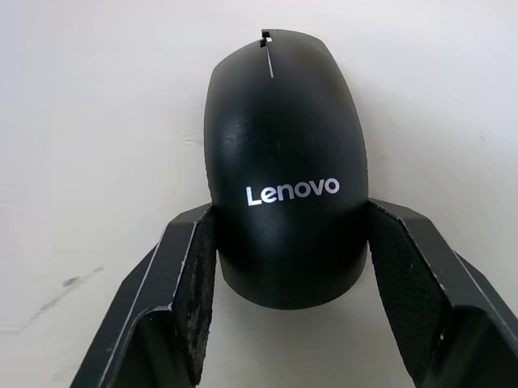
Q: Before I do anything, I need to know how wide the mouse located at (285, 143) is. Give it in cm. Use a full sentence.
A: The width of the mouse located at (285, 143) is 5.0 centimeters.
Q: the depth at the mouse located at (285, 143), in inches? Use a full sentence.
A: Along the camera's viewing axis, the mouse located at (285, 143) is 3.5 inches out.
